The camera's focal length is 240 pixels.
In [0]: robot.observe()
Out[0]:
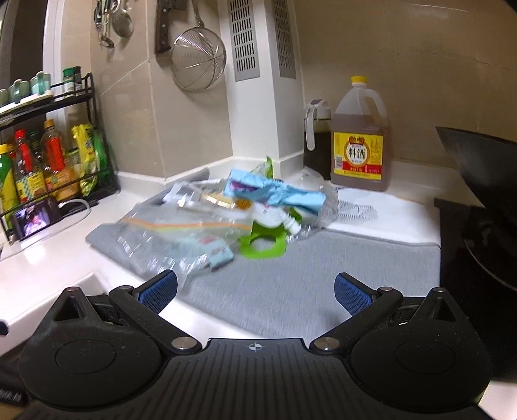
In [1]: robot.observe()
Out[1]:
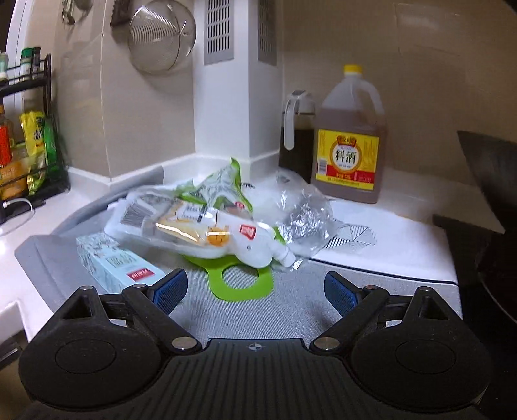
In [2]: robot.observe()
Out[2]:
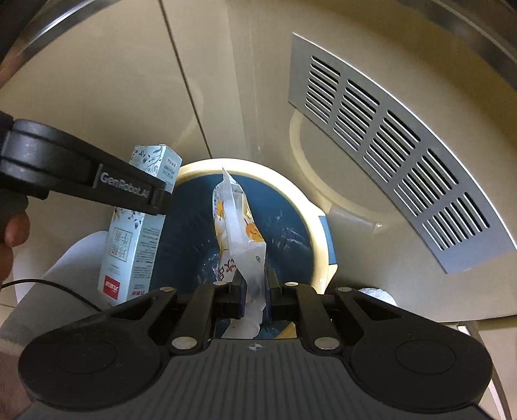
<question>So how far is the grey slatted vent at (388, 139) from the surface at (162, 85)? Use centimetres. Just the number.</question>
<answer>22.2</answer>
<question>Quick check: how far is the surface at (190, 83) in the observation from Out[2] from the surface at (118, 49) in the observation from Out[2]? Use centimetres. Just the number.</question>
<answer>9.4</answer>
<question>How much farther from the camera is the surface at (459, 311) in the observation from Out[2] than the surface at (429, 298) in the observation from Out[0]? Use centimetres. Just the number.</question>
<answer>9.1</answer>
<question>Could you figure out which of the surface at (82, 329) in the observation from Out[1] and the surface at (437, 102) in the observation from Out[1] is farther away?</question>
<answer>surface at (437, 102) in the observation from Out[1]</answer>
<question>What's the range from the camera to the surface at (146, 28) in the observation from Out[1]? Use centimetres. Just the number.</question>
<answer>28.9</answer>
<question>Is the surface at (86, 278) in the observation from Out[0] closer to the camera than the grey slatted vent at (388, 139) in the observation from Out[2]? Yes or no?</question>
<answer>no</answer>
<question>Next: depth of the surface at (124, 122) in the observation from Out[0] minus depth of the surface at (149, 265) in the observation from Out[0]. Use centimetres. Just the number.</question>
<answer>26.5</answer>
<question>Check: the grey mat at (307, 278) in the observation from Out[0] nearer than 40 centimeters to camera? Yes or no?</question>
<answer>yes</answer>
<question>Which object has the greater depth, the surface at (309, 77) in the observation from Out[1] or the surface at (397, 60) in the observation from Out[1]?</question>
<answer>surface at (309, 77) in the observation from Out[1]</answer>
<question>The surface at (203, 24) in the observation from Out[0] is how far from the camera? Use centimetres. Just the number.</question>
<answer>40.9</answer>
